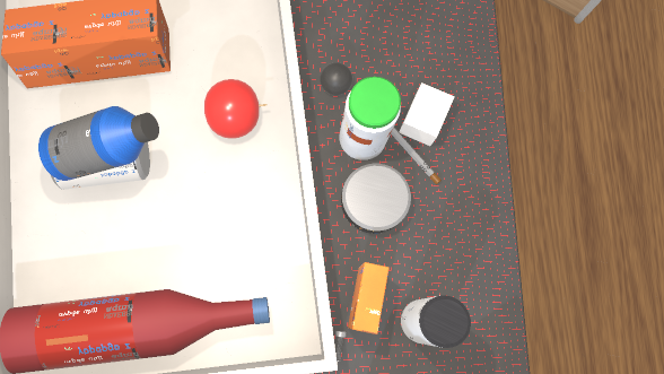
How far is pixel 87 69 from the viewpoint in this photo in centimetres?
80.1

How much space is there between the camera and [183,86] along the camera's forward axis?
0.84 metres

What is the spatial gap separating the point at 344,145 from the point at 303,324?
0.23m

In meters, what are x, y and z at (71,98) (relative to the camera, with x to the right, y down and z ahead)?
(-0.349, -0.118, 0.833)

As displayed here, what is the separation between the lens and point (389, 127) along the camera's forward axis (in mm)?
711

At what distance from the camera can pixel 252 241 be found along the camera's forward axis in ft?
2.64

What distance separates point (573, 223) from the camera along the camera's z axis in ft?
5.38

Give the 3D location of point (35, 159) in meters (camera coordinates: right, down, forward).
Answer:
(-0.390, -0.036, 0.814)

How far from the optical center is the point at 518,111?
5.554ft

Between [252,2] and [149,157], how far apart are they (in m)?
0.26

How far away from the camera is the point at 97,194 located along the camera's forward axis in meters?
0.81

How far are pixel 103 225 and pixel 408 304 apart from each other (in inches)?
15.67

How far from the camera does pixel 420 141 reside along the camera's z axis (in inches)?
33.22

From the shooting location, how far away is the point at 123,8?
0.78 metres

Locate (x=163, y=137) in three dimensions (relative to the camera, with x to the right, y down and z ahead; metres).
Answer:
(-0.223, -0.066, 0.828)
